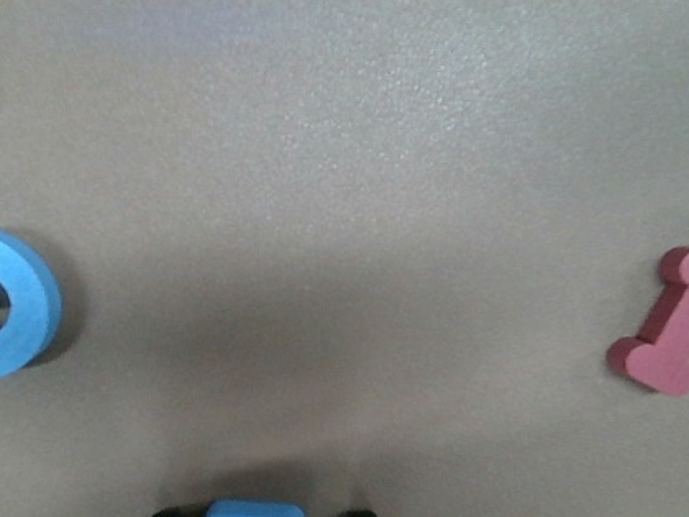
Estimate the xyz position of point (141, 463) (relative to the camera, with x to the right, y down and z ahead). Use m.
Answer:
(-0.048, 0.048, 0.144)

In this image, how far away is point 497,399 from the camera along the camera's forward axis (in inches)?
5.83

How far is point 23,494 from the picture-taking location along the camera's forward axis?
0.143 m

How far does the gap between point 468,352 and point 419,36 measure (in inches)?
2.76

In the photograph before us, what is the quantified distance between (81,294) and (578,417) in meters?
0.119

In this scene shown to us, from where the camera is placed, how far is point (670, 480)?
0.153m

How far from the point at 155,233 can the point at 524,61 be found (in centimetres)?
8.9

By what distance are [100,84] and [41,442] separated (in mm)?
83

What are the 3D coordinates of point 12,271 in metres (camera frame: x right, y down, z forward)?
(-0.071, 0.003, 0.132)

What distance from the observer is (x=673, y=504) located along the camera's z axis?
0.502 feet

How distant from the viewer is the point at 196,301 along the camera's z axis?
0.465ft

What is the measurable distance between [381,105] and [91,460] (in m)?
0.105

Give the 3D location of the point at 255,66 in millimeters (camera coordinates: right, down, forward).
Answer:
(-19, -41, 139)

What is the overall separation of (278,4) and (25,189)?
0.223 ft

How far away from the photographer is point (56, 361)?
0.141 meters

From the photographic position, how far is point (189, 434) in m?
0.144

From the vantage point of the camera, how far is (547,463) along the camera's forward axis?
150 millimetres

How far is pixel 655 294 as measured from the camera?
0.486 ft
